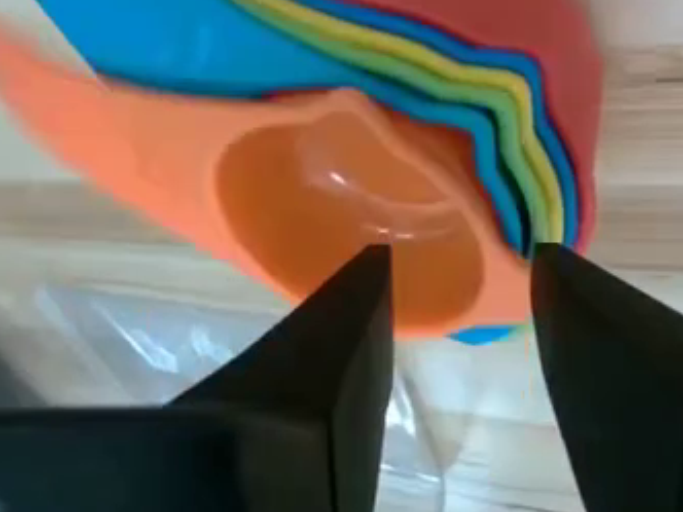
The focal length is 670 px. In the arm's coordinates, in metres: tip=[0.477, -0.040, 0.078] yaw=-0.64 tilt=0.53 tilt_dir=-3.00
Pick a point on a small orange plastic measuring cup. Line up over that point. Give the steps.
Small orange plastic measuring cup: pixel (352, 204)
Where the gripper would land: (481, 229)
Offset right in the image ≈ -0.032 m
Offset up in the image ≈ -0.017 m (measured in the arm's xy plane; from this camera angle, the point appears above the landing spot)
Image right, in the arm's axes = (cos(yaw), sin(yaw)) = (cos(-0.64), sin(-0.64)) = (0.802, -0.597)
Image up, in the arm's axes = (-sin(yaw), cos(yaw)) = (0.597, 0.802)
Move = offset right × image right + offset up × image up = -0.032 × (0.802, -0.597) + (-0.017) × (0.597, 0.802) = (-0.036, 0.005) m
Goal = tip + move = (0.477, -0.040) + (-0.036, 0.005) = (0.441, -0.035) m
Length of the move = √((-0.036)² + 0.005²) = 0.036 m
Lined up before the move (within 0.02 m)? 0.036 ≥ 0.02, so no
